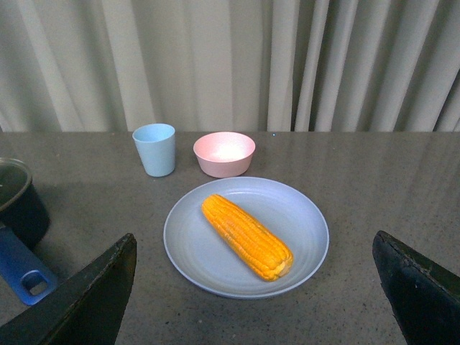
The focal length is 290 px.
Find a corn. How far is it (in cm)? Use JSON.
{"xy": [246, 236], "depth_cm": 35.3}
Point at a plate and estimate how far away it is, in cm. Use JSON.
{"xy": [302, 215], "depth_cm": 42.6}
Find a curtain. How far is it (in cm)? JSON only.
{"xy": [231, 64], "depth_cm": 59.9}
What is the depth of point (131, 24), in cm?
56.4
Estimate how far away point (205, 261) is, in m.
0.371
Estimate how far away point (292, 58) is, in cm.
59.0
